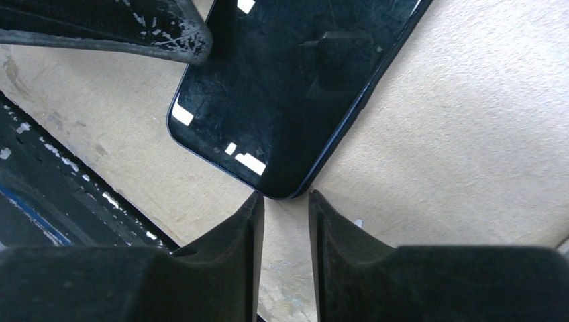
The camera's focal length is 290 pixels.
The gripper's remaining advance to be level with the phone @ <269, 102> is 2.5 cm.
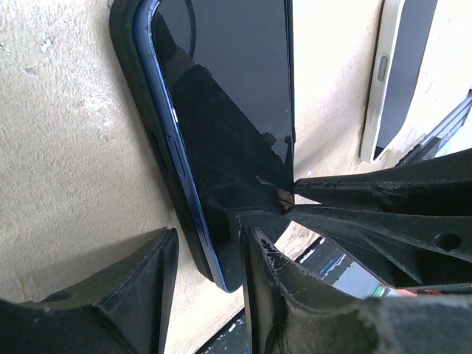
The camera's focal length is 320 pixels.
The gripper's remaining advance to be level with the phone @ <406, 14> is 14.0 cm.
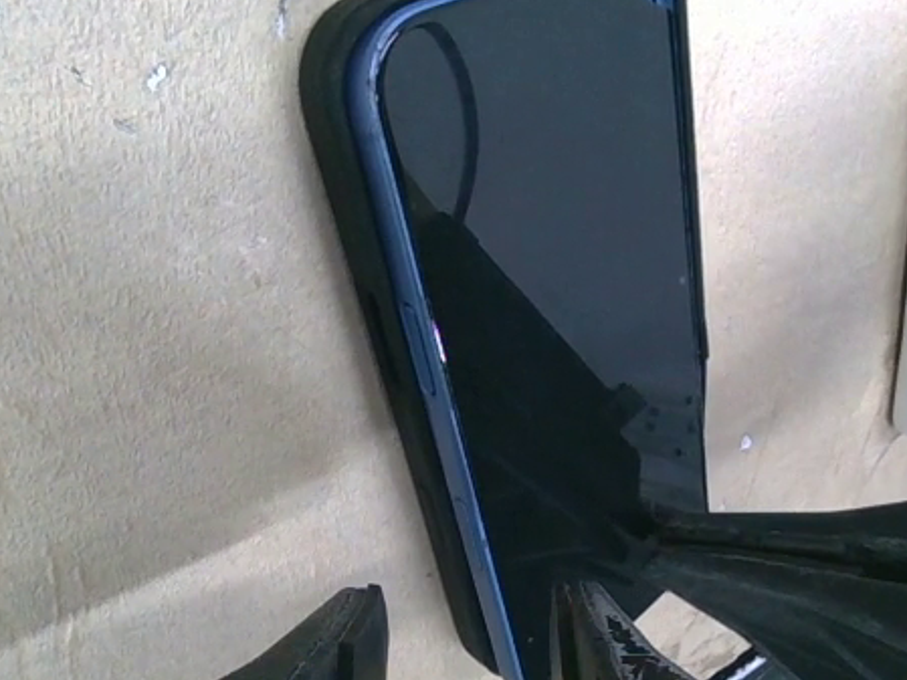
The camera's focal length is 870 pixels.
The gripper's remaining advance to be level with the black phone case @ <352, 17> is 5.1 cm.
